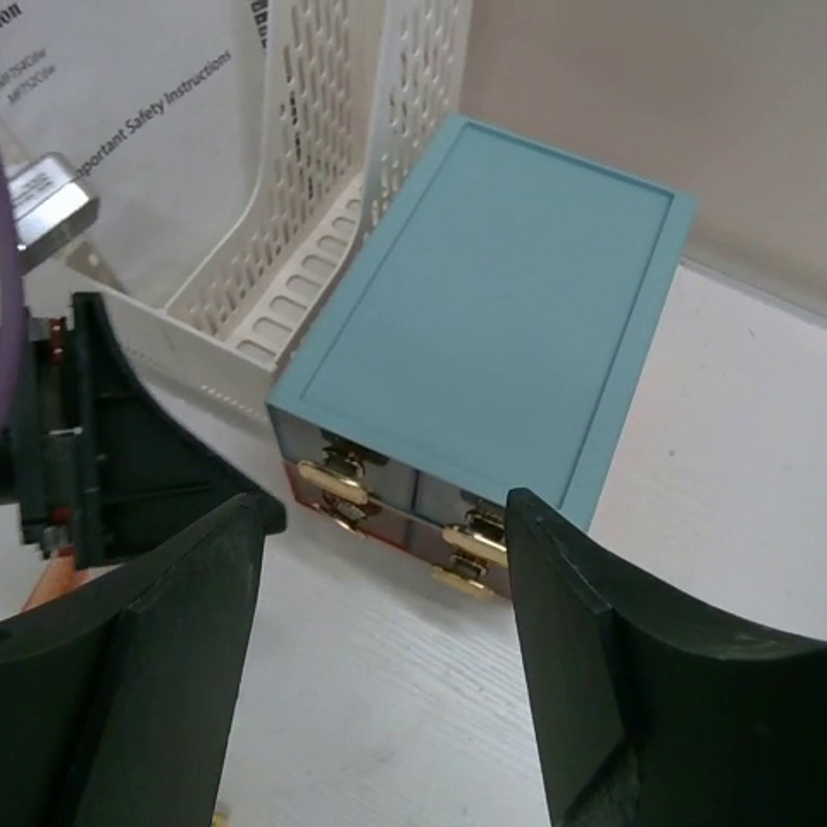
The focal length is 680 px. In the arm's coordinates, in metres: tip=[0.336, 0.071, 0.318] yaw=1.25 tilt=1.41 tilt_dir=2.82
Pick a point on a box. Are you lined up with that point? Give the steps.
Box: at (509, 310)
Going straight down, the gripper lands at: (373, 704)
Gap right in the image ≈ 0.066 m
Gap up in the image ≈ 0.172 m
Image right, in the arm's axes = (cos(yaw), sin(yaw)) = (cos(1.25), sin(1.25)) = (0.315, 0.949)
Image up, in the arm's axes = (-sin(yaw), cos(yaw)) = (-0.949, 0.315)
Move = gap right × image right + gap up × image up = 0.066 × (0.315, 0.949) + 0.172 × (-0.949, 0.315) = (-0.142, 0.117) m
Goal = tip + move = (0.336, 0.071) + (-0.142, 0.117) = (0.194, 0.188) m
Length of the move = √((-0.142)² + 0.117²) = 0.184 m
Lined up (within 0.02 m)? 0.184 ≥ 0.02, so no
